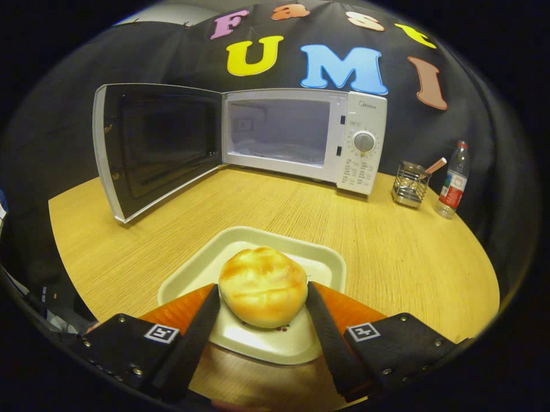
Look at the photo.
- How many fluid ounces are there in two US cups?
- There are 16 US fluid ounces in two US cups.
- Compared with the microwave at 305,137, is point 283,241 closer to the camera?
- Yes
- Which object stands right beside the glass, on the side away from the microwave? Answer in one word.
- Bottle
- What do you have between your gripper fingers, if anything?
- A round bun
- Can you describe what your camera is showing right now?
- A gripper is closed around a round, browned bun over a pale tray on a wooden table, with an open white microwave, a glass and a bottle behind it and colourful letters on a dark backdrop.
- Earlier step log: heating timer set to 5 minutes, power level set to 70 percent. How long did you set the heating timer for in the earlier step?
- The heating timer was set for 5 minutes.
